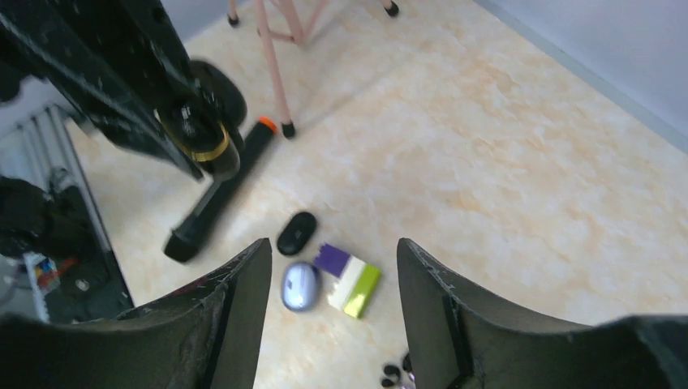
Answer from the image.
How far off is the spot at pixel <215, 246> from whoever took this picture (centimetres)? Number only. 50.3
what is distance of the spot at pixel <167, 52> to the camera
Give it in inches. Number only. 7.5
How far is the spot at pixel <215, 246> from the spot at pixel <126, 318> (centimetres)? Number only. 46.1
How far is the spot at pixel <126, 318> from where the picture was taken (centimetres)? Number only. 6.7
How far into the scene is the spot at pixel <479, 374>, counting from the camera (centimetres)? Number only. 6.3
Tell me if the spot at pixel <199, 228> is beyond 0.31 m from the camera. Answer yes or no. Yes
